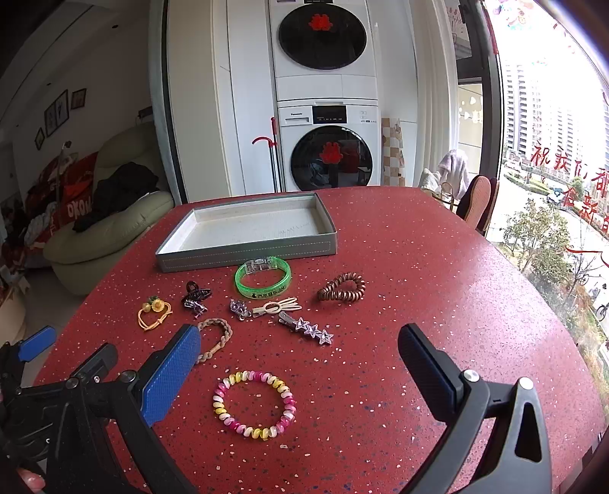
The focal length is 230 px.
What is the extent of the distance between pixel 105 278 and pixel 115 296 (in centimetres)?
9.6

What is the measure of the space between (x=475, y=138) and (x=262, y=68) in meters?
1.383

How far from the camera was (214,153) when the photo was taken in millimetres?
1028

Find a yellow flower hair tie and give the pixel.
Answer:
(152,313)

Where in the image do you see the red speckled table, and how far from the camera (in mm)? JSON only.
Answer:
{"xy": [418, 288], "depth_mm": 271}

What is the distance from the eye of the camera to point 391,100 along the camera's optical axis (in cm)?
119.1

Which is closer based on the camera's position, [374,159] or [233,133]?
[233,133]

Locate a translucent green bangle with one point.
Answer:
(262, 276)

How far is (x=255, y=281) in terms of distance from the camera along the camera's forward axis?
0.315 m

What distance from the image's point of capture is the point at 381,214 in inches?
18.75

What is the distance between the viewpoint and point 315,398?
172 mm

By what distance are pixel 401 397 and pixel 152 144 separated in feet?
5.942

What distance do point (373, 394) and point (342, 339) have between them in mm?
68

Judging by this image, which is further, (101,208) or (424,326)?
(101,208)

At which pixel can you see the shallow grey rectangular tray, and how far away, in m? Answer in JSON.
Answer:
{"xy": [247, 255], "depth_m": 0.341}

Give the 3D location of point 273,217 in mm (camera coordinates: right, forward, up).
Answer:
(-53, 493, 91)

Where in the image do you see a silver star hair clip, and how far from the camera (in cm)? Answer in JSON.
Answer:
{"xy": [307, 328], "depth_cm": 22.8}

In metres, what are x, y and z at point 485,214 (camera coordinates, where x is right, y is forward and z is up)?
(0.773, 0.723, 0.185)

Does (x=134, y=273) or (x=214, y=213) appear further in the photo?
(x=214, y=213)

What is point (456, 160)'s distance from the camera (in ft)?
2.463

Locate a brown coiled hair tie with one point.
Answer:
[341, 287]

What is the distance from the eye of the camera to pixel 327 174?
4.432ft

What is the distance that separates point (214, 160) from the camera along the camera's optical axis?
105.0 centimetres
